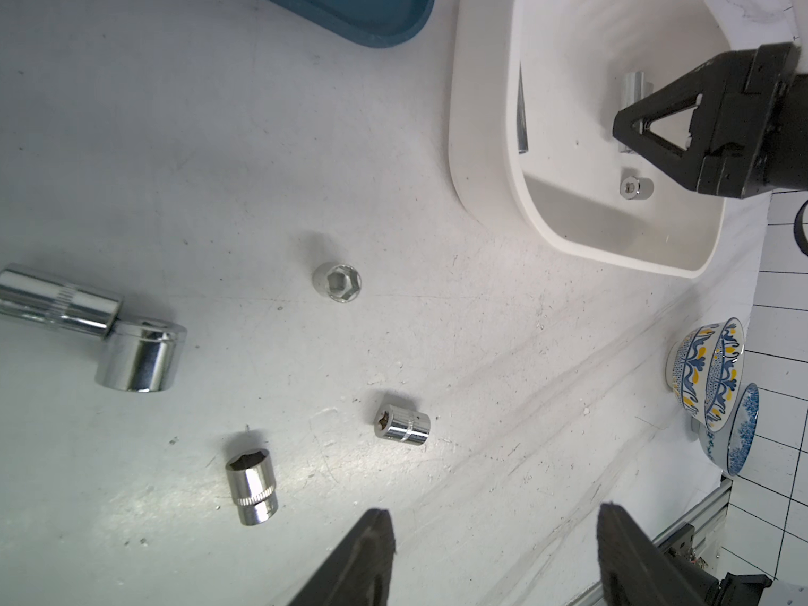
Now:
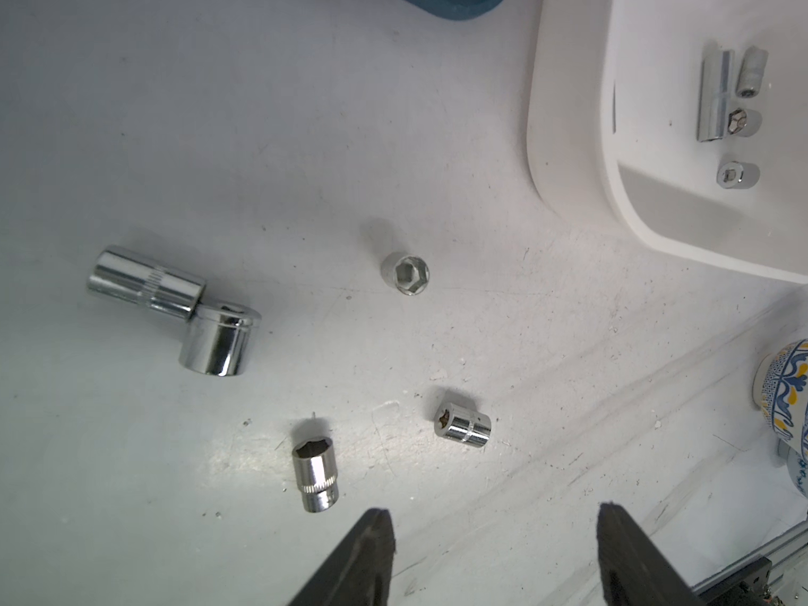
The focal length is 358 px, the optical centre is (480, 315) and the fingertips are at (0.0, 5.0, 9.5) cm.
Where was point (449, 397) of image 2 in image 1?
[388, 399]
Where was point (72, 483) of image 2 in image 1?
out of view
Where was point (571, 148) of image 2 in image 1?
[486, 166]
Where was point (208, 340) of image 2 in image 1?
[129, 357]
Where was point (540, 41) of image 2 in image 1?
[456, 68]
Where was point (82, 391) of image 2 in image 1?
out of view
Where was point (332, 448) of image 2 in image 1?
[268, 459]
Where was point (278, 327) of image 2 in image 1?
[205, 341]
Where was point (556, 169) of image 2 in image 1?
[475, 184]
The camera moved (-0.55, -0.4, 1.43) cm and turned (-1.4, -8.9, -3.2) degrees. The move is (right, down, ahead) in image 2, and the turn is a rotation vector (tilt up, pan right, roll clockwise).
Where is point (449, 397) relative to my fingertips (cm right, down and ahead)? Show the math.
Same point in image 1: (388, 399)
Lens distortion: small
Without the rotation = (388, 399) rotated by (1.4, 8.9, 3.2) degrees = (442, 384)
Shift in y = 384 − 397 = -13 px
Pixels from centre = 384 − 315 = 69 px
Depth = (focal length × move down − pixels from centre × move ahead) / shift = (358 × (-0.4) − 69 × 1.43) / (-13) = (-143.2 − 98.67) / (-13) = -241.87 / (-13) = 18.6 cm
Right of the camera ≈ -1.6 cm
Down from the camera ≈ 4.0 cm
Offset = (right, down, depth) − fingertips = (-1.6, 4.0, 18.6) − (0.0, 5.0, 9.5) = (-1.6, -1.0, 9.1) cm
Is that point where the fingertips would close? no
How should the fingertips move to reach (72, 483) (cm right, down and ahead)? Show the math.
Same point in image 1: out of view, so can't triangulate
Depth by eye ≈ 12.0 cm
Right of the camera ≈ -13.7 cm
Down from the camera ≈ 5.3 cm
Offset = (right, down, depth) − fingertips = (-13.7, 5.3, 12.0) − (0.0, 5.0, 9.5) = (-13.7, 0.3, 2.5) cm
Is that point where the fingertips would close? no
